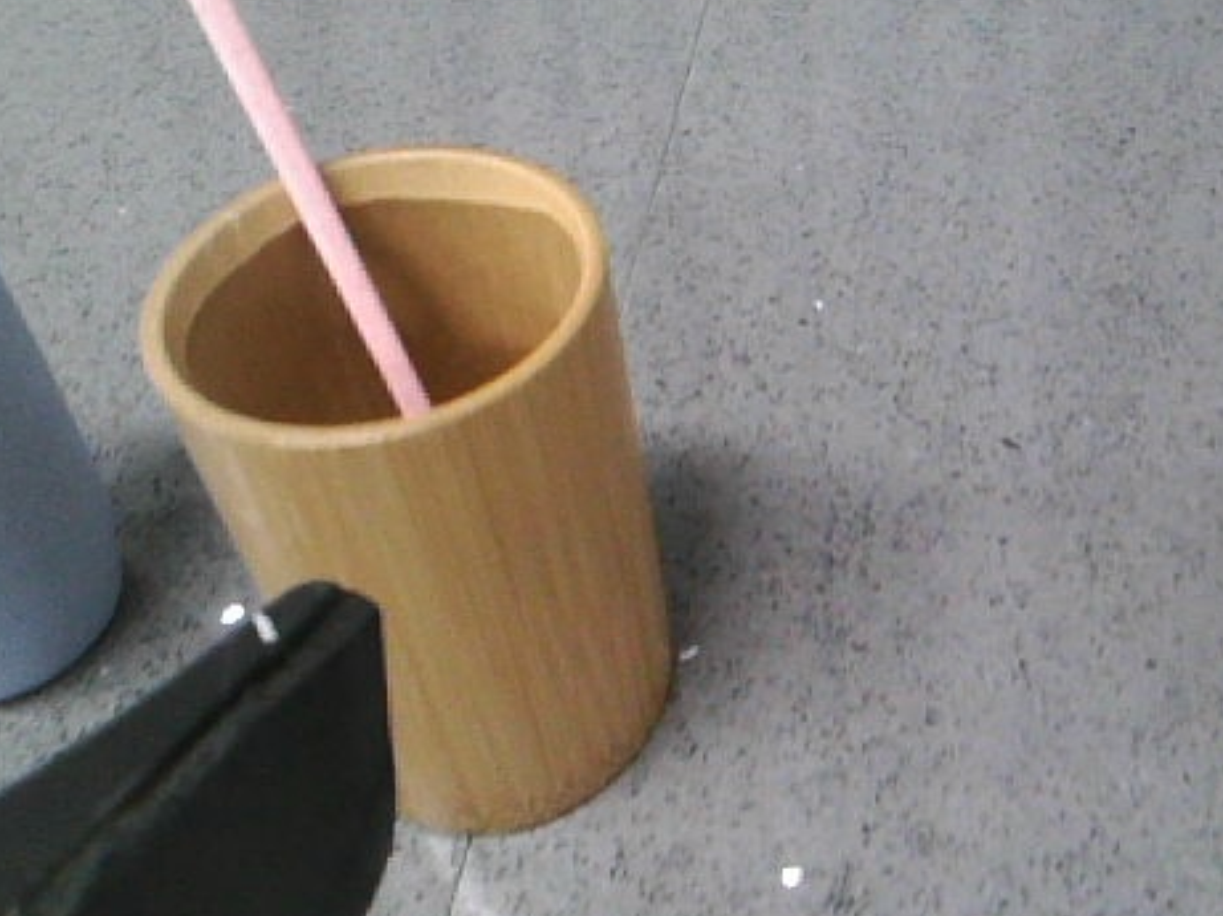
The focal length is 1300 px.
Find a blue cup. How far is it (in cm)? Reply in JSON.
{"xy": [33, 572], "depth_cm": 30.6}
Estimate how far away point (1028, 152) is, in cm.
47.2
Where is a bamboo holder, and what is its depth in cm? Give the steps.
Pixel: (492, 524)
Edge pixels: (255, 578), (627, 391)
Size in pixels = sqrt((627 - 255)**2 + (578 - 391)**2) = 416 px
Physical size ~ 7.6 cm
Distance = focal length * physical size / size in pixels = 1300 * 7.6 / 416 = 23.8 cm
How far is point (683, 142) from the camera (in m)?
0.489
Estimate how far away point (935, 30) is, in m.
0.536
